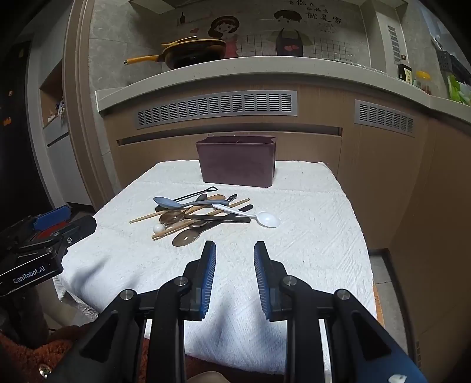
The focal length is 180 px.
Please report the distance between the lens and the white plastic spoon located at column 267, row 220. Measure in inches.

12.1 in.

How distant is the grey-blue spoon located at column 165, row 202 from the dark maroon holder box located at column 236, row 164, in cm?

17.8 cm.

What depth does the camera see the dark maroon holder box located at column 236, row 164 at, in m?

0.407 m.

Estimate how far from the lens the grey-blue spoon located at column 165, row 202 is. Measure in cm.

35.5 cm.

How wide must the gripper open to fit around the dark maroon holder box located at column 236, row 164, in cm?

18.4 cm.

